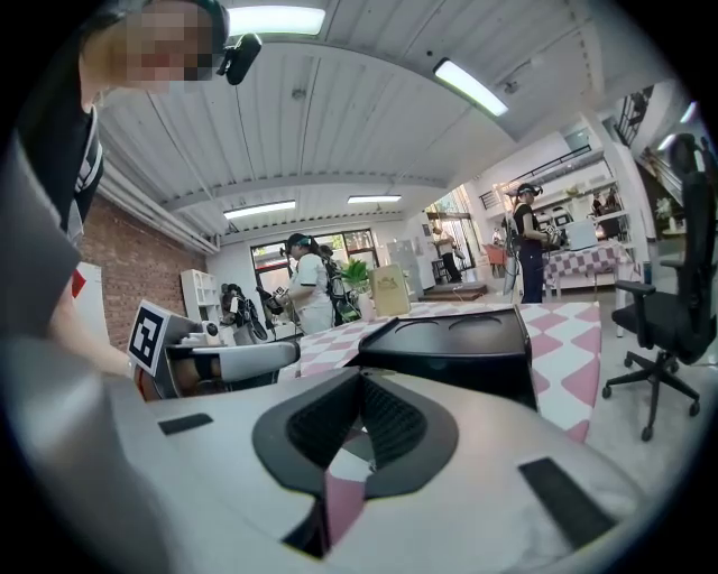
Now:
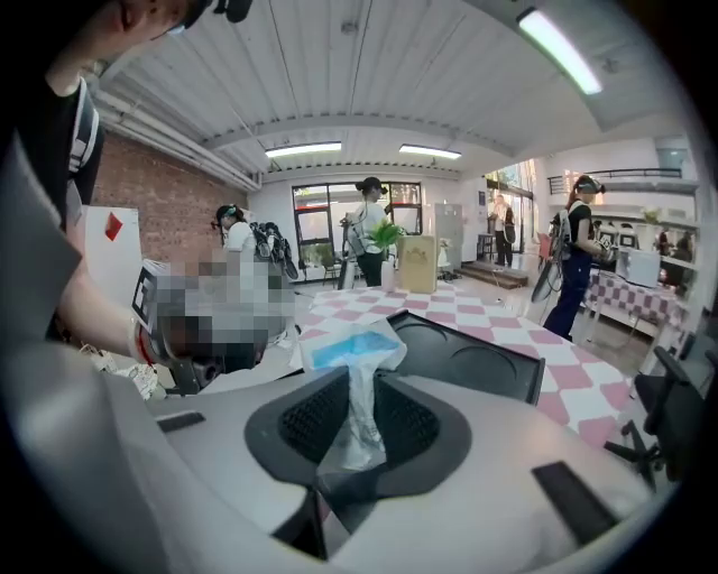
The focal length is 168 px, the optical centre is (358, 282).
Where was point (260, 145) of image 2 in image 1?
[218, 207]
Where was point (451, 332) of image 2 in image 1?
[440, 318]
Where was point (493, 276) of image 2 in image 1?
[454, 293]
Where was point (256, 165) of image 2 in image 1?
[214, 227]
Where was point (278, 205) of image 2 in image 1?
[238, 267]
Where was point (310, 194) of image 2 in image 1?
[267, 253]
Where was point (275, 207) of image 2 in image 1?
[235, 269]
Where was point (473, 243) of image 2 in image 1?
[429, 270]
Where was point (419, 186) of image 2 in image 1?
[369, 231]
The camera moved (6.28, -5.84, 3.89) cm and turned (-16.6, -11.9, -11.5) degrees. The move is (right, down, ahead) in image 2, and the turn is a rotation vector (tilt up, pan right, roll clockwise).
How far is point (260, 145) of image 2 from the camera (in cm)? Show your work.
Same point in image 1: (218, 207)
Lens distortion: too large to triangulate
Estimated depth ~ 227.5 cm
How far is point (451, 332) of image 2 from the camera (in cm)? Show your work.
Same point in image 1: (440, 318)
Lens distortion: too large to triangulate
Estimated depth ~ 24.5 cm
